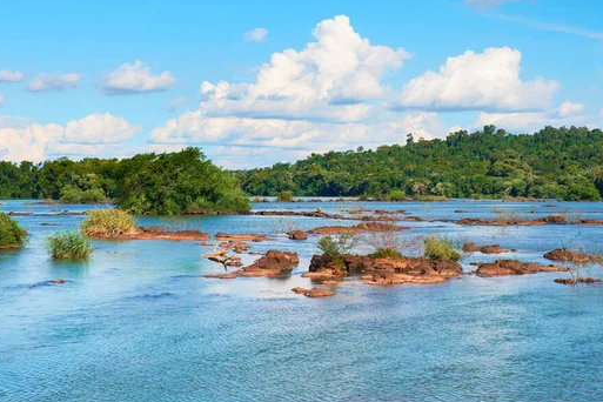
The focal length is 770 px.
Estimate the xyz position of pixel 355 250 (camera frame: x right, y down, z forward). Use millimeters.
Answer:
(3184, 2944, 45255)

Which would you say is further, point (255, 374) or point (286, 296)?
point (286, 296)

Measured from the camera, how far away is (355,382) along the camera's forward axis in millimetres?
16783

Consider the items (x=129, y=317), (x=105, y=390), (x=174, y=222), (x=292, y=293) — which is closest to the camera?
(x=105, y=390)

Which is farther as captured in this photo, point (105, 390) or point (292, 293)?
point (292, 293)

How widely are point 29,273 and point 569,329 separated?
24.1 m

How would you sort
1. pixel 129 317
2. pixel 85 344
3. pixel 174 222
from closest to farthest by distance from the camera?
pixel 85 344 < pixel 129 317 < pixel 174 222

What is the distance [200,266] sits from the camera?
38807mm

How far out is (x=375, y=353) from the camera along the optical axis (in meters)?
19.4

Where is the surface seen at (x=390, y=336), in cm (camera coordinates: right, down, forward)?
(249, 378, 2134)

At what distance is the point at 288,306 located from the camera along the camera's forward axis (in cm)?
2621

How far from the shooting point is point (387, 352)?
64.1 ft

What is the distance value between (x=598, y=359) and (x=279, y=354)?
7.86 meters

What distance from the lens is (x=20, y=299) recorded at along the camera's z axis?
90.7 feet

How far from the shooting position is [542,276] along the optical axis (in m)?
34.0

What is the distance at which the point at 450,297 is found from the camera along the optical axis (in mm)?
28026

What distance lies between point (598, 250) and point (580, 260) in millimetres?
6841

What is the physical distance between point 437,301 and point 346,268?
27.8 feet

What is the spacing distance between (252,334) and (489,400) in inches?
318

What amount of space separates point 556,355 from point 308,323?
733cm

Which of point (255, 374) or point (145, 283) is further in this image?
point (145, 283)

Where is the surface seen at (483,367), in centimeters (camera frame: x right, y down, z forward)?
(430, 393, 1809)

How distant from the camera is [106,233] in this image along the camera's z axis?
58.9m
